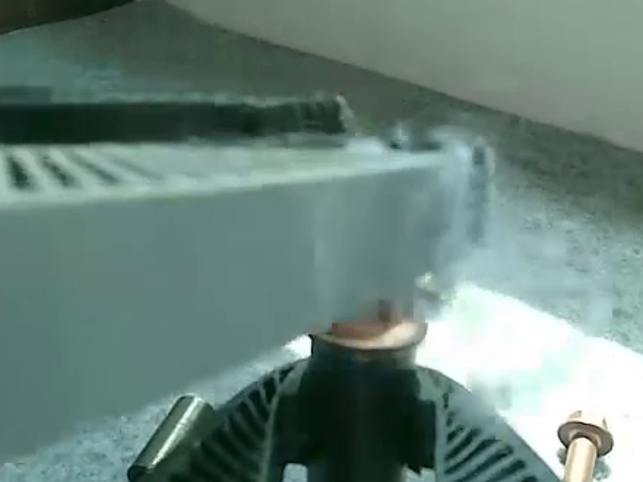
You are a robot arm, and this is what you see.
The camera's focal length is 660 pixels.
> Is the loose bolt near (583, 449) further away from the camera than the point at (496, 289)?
No.
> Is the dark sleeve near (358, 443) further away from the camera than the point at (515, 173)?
No.
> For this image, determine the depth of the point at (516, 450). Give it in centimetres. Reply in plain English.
Along the camera's viewing axis, the point at (516, 450) is 9.5 centimetres out.
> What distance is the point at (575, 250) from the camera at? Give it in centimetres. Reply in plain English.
The z-distance from the camera to the point at (575, 250) is 34.7 centimetres.
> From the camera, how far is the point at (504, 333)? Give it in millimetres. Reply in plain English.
Relative to the camera, the point at (504, 333) sits at a depth of 296 millimetres.
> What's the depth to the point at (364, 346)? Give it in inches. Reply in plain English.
The point at (364, 346) has a depth from the camera of 4.2 inches.
